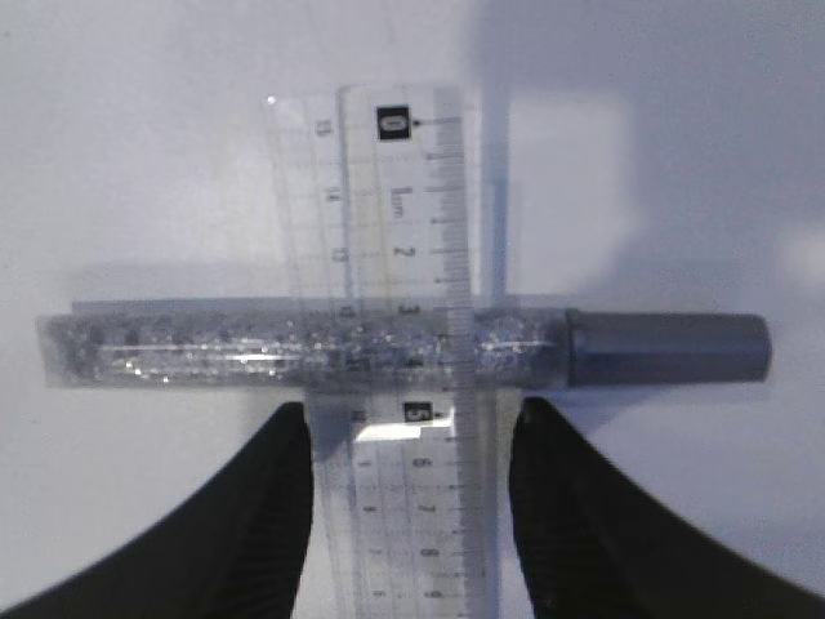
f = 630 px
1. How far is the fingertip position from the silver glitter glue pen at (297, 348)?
2.5 cm.
